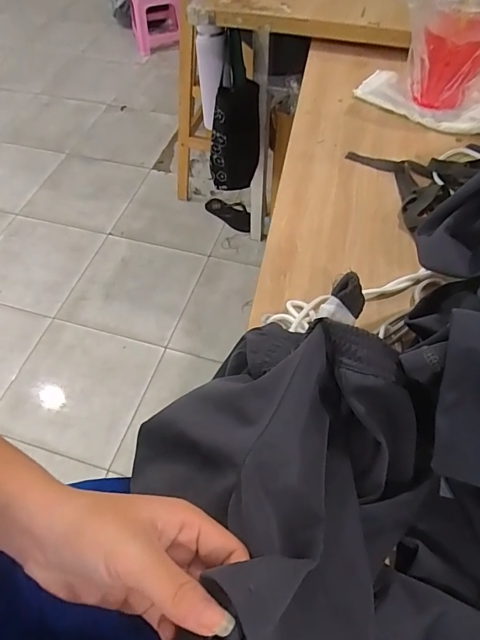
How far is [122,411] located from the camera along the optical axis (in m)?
1.243

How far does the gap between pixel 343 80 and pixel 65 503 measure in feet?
2.522

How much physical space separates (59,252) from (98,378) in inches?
23.56

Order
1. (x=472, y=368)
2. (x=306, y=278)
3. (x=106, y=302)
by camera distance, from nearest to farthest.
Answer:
1. (x=472, y=368)
2. (x=306, y=278)
3. (x=106, y=302)

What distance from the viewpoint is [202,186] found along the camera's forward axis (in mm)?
1804

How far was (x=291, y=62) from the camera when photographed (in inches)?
44.94

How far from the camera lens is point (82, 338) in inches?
54.98

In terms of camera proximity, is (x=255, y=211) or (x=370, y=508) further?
(x=255, y=211)

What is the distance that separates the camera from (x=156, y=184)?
1867mm

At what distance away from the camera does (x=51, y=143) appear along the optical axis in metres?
2.028

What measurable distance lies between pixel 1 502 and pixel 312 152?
581mm

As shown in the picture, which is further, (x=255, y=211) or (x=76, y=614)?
(x=255, y=211)

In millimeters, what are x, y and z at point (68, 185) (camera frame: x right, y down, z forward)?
(-703, -540, 1807)

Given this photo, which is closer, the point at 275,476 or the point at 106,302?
the point at 275,476

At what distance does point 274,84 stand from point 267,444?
107.0 centimetres

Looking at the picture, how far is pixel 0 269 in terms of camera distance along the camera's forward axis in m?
1.575

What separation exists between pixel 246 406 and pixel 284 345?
8.2 centimetres

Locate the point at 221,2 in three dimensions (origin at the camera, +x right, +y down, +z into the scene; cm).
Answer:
(-3.4, -55.8, 81.2)

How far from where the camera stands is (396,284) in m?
0.499

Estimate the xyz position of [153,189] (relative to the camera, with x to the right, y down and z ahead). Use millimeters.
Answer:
(-363, -539, 1859)

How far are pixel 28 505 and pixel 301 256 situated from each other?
398mm

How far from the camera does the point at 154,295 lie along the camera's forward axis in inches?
58.50

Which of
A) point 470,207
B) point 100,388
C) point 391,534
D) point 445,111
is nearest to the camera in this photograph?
point 391,534
